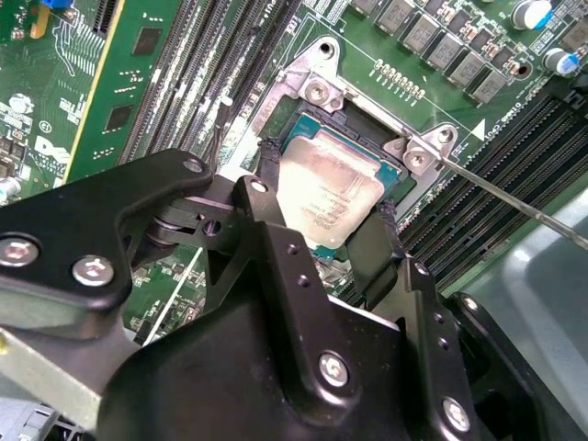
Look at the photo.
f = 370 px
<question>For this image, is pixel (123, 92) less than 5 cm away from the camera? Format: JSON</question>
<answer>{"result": false}</answer>
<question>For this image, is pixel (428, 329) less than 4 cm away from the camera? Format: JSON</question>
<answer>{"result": false}</answer>
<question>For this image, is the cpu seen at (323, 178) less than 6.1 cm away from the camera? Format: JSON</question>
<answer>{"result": false}</answer>
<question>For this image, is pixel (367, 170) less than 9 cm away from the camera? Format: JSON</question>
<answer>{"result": false}</answer>
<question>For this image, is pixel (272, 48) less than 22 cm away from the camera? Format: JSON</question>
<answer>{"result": true}</answer>
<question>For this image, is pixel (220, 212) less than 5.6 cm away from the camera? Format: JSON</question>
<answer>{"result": false}</answer>
